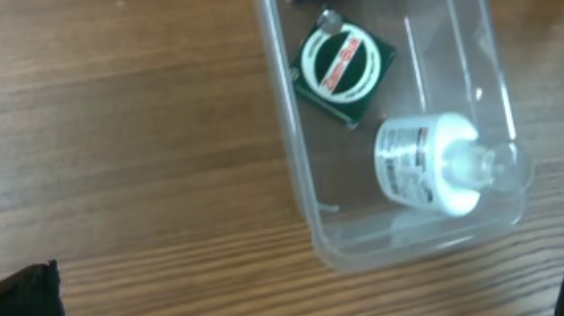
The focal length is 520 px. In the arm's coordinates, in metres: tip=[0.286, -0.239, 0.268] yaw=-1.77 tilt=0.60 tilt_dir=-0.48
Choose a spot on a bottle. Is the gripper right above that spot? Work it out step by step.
Bottle: pixel (436, 165)
Where the gripper would land: (237, 199)
Gap right in the image ≈ 0.107 m
Gap up in the image ≈ 0.025 m
Image right, in the arm's axes = (cos(yaw), sin(yaw)) = (cos(-1.77), sin(-1.77)) = (-0.198, -0.980)
Image up, in the arm's axes = (-sin(yaw), cos(yaw)) = (0.980, -0.198)
Move = gap right × image right + gap up × image up = 0.107 × (-0.198, -0.980) + 0.025 × (0.980, -0.198) = (0.003, -0.110) m
Goal = tip + move = (0.286, -0.239) + (0.003, -0.110) = (0.289, -0.349) m
Distance to move = √(0.003² + (-0.110)²) = 0.110 m
Lined up (within 0.02 m)? 0.110 ≥ 0.02, so no
